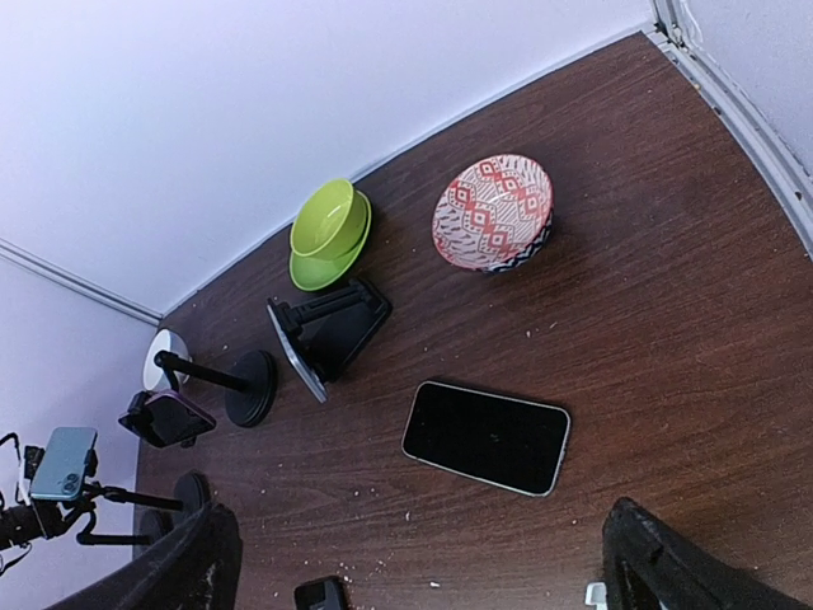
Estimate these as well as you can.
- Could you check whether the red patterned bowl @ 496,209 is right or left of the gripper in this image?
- Right.
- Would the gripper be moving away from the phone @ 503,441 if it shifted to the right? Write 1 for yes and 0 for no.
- 0
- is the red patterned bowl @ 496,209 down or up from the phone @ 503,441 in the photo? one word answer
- Up.
